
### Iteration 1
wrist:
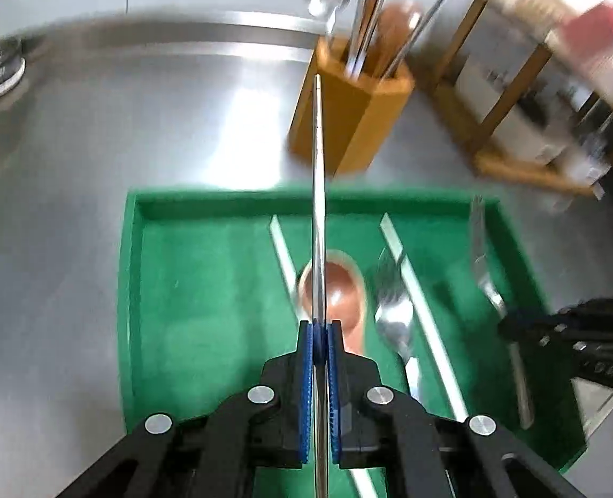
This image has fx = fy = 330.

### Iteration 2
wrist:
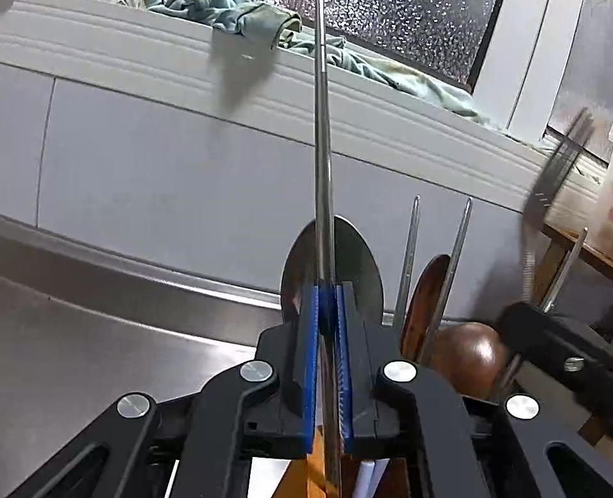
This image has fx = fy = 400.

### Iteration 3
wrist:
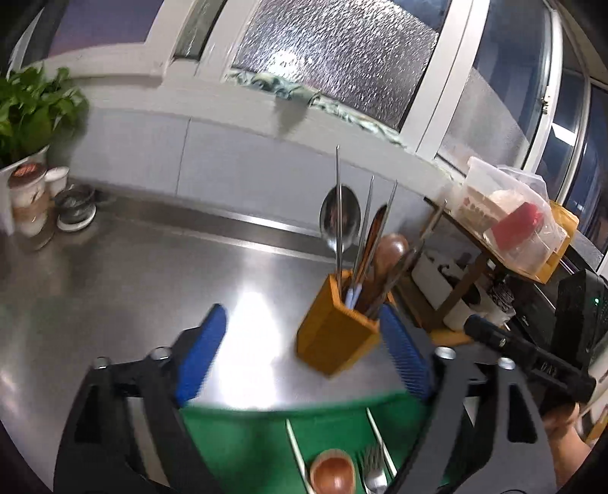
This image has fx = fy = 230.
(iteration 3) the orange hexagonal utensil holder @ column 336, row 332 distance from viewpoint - 21.4 centimetres
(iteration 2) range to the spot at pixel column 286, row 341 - 9.8 centimetres
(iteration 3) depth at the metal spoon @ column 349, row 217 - 23.0 centimetres
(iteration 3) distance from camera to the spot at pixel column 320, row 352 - 23.3 centimetres
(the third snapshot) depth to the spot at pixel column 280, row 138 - 33.5 centimetres
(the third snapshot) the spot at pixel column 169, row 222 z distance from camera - 35.3 centimetres
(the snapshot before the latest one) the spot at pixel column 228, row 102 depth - 27.7 centimetres
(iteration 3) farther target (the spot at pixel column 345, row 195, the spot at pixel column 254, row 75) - the spot at pixel column 254, row 75
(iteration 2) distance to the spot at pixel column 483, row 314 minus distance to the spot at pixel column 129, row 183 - 13.0 centimetres
